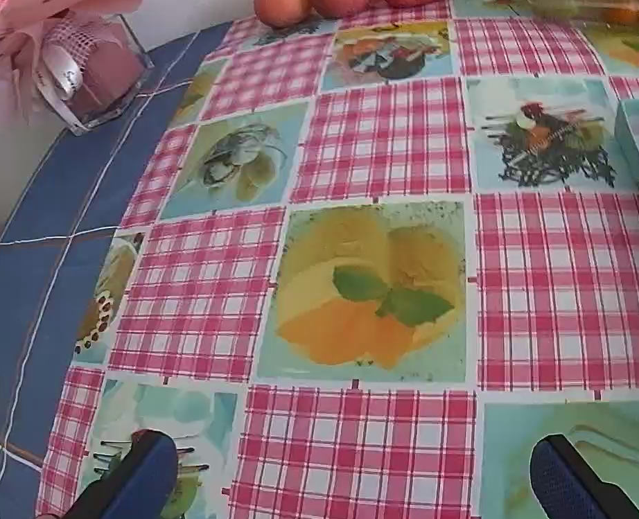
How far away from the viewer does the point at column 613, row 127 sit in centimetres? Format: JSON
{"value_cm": 23.8}

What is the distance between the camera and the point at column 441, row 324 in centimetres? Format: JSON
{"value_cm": 20.7}

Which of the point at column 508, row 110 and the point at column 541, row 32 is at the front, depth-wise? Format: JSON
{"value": "point at column 508, row 110"}

